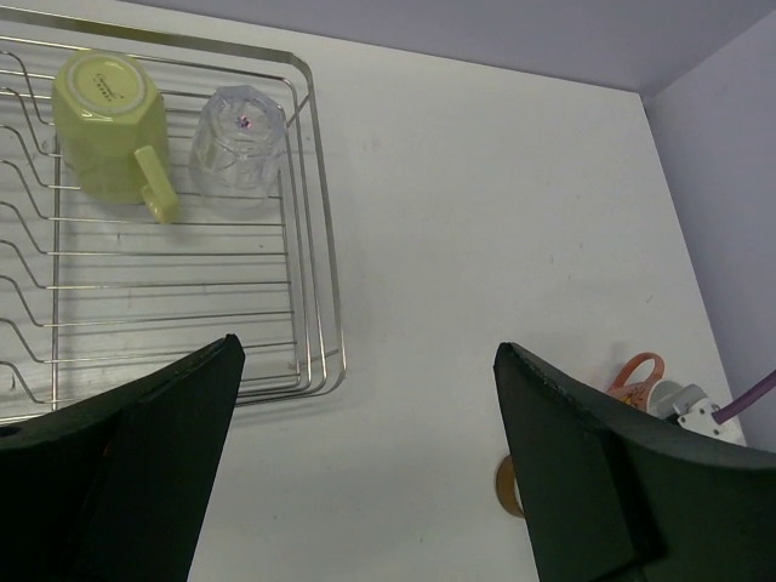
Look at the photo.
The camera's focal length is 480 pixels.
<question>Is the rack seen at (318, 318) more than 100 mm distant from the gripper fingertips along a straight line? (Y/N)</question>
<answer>Y</answer>
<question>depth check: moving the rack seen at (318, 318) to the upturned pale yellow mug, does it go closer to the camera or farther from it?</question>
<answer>closer</answer>
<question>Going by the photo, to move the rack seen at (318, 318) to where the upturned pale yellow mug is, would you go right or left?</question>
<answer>left</answer>
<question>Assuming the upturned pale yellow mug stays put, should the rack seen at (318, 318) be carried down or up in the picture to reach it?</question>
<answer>up</answer>
